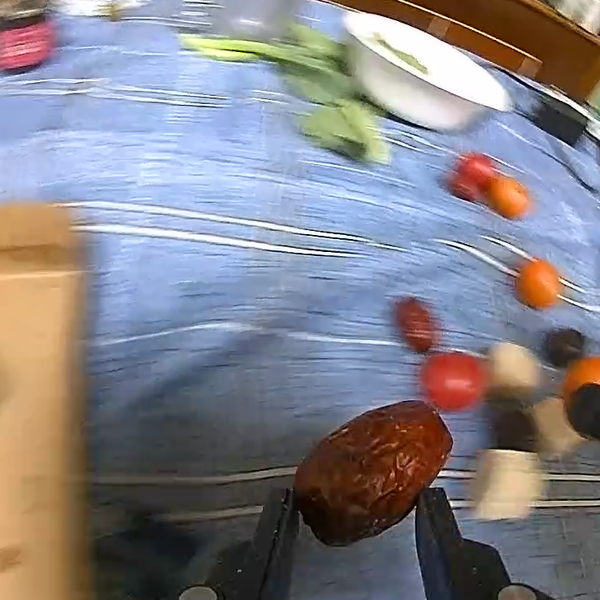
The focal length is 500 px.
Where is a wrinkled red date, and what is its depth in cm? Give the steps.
Position in the image: (361, 479)
Edge pixels: (343, 425), (403, 517)
Size in pixels = √((403 − 343)² + (517 − 425)²) = 110 px
True size ≈ 2.7 cm
Depth = focal length × true size / size in pixels = 500 × 2.7 / 110 = 12.3 cm
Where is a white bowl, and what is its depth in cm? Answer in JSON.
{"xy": [447, 93], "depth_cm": 33.4}
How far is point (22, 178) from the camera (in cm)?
22.1
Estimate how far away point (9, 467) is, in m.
0.15
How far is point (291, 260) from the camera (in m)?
0.26
